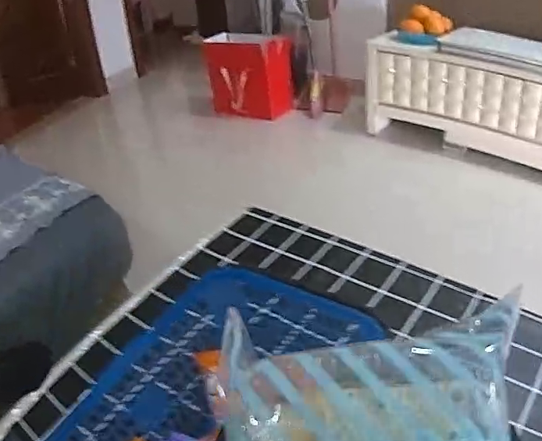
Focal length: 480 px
Could you work out the distance between the surface at [80, 34] and the surface at [475, 100]? Use a full sentence.
From the surface at [80, 34] to the surface at [475, 100] it is 2.43 meters.
quick q: the surface at [422, 166] farther from cam than the surface at [508, 253]?
yes
Is the camera closer to the surface at [80, 34] than to the surface at [487, 391]?
no
What's the range from the camera to the surface at [427, 51]? Use a full sentence.
The surface at [427, 51] lies at roughly 1.54 meters from the camera.
The surface at [146, 253] is how far from the camera? Use a full sentence.
The surface at [146, 253] is at a depth of 1.45 meters.
If you stretched a string from the surface at [508, 253] straight to the surface at [487, 391], how long would it be? Use a full sentence.
The distance separating the surface at [508, 253] and the surface at [487, 391] is roughly 1.25 meters.
camera to the surface at [475, 100] distance pls
Use a full sentence.
The camera sees the surface at [475, 100] at a depth of 1.51 meters.
